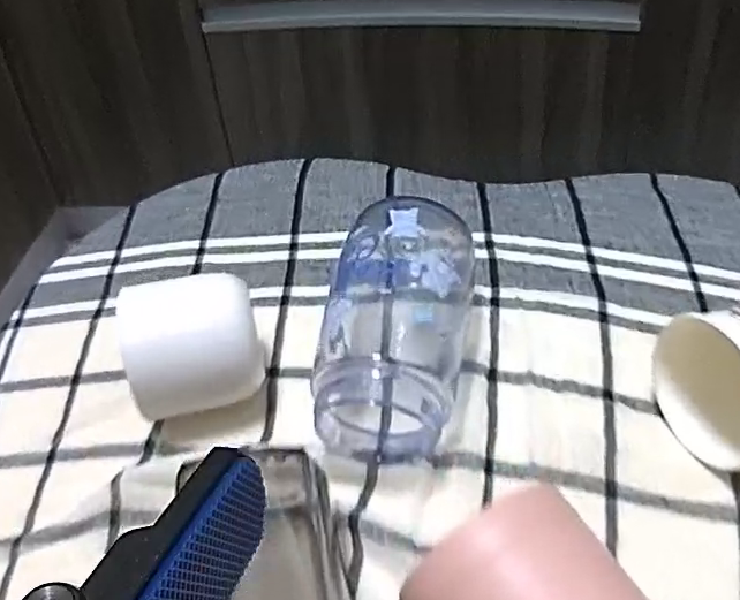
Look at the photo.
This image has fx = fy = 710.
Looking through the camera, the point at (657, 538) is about 0.281 meters away.
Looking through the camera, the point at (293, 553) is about 0.254 meters away.
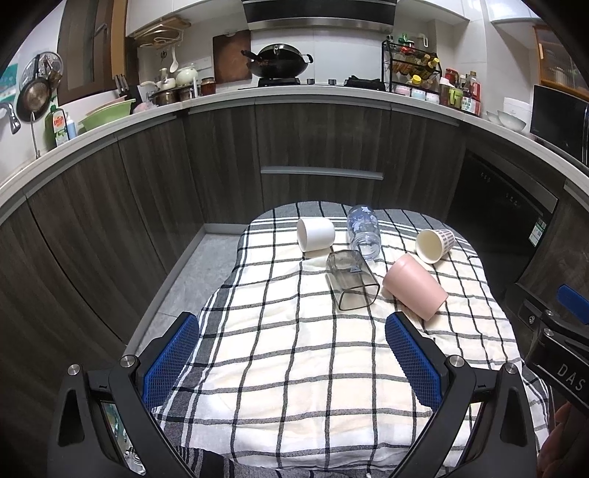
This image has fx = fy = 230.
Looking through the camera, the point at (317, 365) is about 0.283 meters away.
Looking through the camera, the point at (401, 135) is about 0.840 meters away.
